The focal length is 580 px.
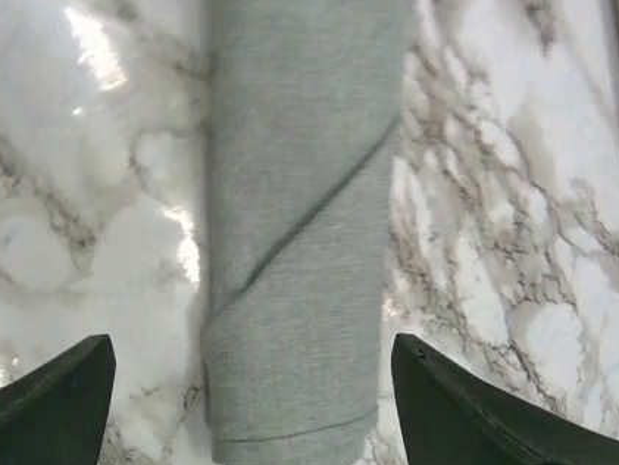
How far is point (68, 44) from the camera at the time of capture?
231 mm

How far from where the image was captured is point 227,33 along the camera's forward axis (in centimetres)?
23.0

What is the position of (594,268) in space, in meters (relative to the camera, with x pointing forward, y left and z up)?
(0.367, -0.177, -0.023)

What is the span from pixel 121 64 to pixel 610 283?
1.041ft

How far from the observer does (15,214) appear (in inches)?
9.04

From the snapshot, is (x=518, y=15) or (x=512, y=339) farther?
(x=512, y=339)

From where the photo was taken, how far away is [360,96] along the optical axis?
0.25m

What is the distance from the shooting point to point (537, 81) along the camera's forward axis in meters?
0.33

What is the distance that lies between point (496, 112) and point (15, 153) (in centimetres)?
24.0

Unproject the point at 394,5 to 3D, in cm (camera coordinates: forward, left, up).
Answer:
(25.8, -3.6, 9.8)

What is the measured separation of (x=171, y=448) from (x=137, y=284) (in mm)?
82

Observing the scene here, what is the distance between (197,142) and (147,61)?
0.04m

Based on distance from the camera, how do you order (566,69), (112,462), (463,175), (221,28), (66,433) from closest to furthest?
(66,433)
(221,28)
(112,462)
(463,175)
(566,69)

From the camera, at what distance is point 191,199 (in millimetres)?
259

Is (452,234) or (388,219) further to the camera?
(452,234)

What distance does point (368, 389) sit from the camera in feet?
0.91

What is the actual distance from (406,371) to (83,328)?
165mm

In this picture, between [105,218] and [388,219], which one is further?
[388,219]

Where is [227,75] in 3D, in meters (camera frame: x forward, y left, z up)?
(0.234, 0.033, 0.062)

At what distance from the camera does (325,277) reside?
0.841 ft

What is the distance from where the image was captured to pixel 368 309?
0.896 ft

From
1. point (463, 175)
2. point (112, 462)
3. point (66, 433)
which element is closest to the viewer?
point (66, 433)

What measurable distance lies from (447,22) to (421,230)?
105mm
